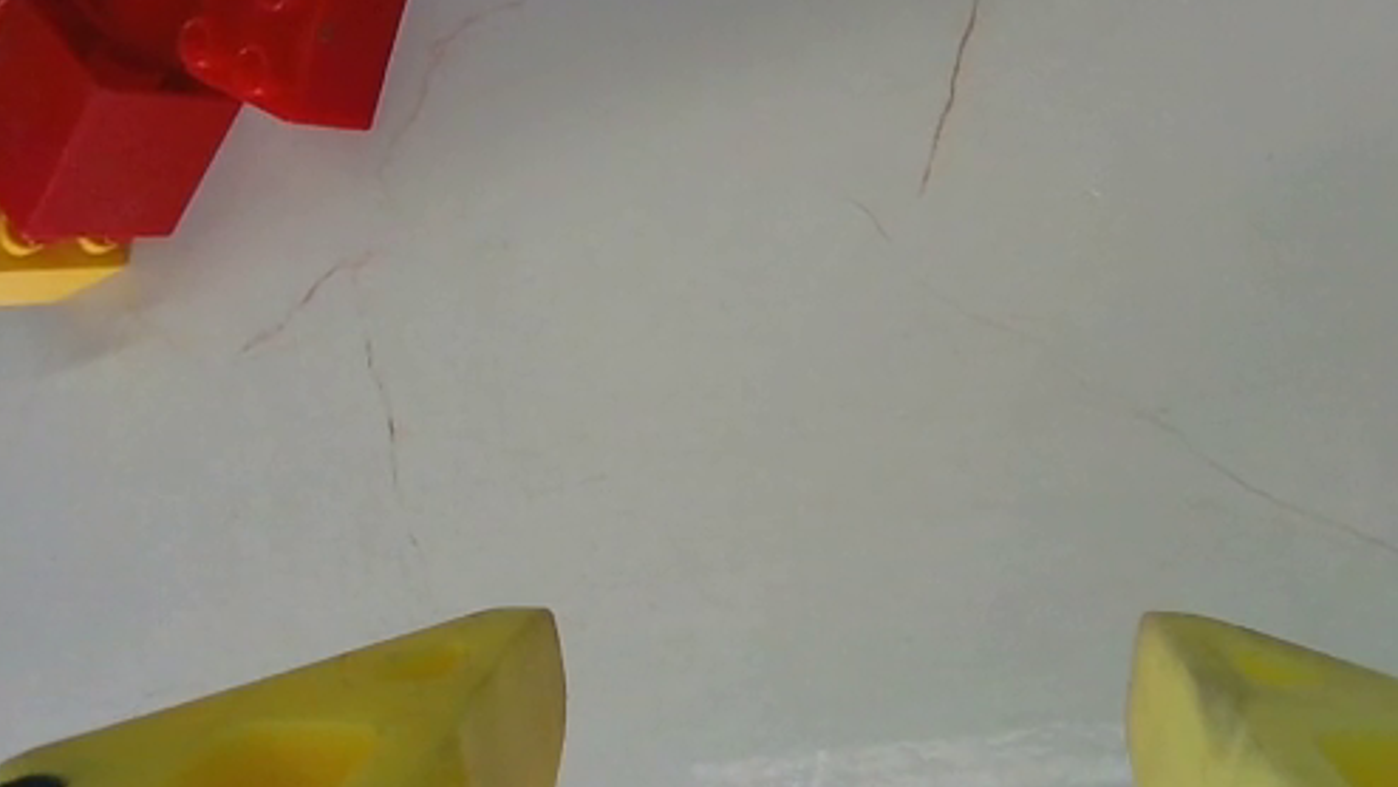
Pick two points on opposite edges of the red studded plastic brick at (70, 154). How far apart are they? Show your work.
True size ≈ 4.1 cm
Edges: (25, 237), (120, 63)
Apparent size = √((120 − 25)² + (237 − 63)²) = 198 px
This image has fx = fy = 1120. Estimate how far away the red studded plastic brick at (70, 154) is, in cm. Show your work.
Depth = focal length × true size ÷ apparent size = 1120 × 4.1 ÷ 198 = 23.2 cm
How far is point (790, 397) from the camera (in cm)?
18.7
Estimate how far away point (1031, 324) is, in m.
0.170
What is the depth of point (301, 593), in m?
0.235
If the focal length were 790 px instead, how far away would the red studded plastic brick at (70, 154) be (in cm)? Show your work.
Depth = focal length × true size ÷ apparent size = 790 × 4.1 ÷ 198 = 16.4 cm
